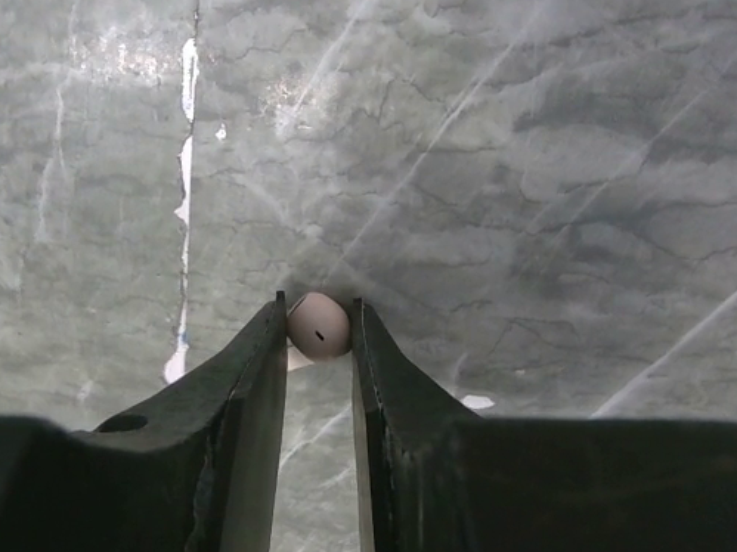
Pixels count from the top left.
1. the depth at point <248, 87> (meters)?
0.125 m.
2. Looking at this photo, is point <5, 350> farther from the camera than point <59, 170>? Return a boolean.
True
3. From the camera, how far is point <585, 202> (meters)?
0.128 m.
